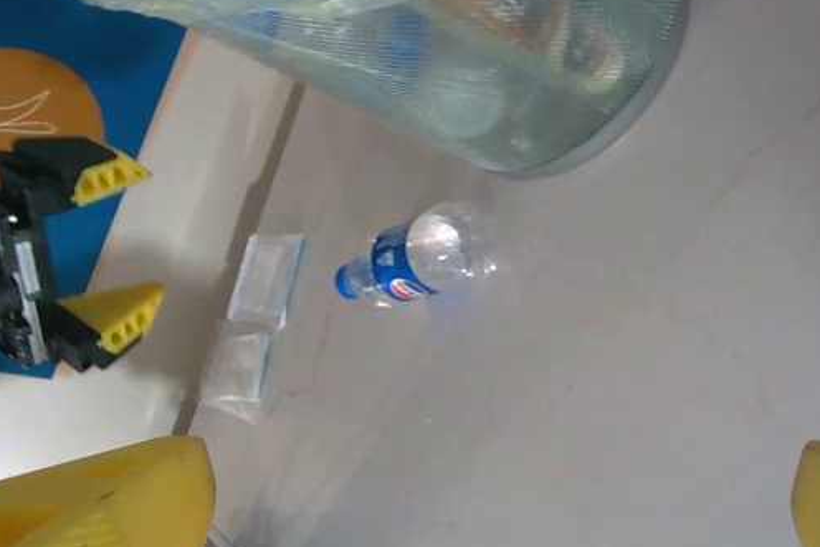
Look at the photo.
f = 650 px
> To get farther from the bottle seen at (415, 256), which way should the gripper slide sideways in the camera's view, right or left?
right
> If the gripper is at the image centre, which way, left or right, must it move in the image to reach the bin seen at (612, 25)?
right
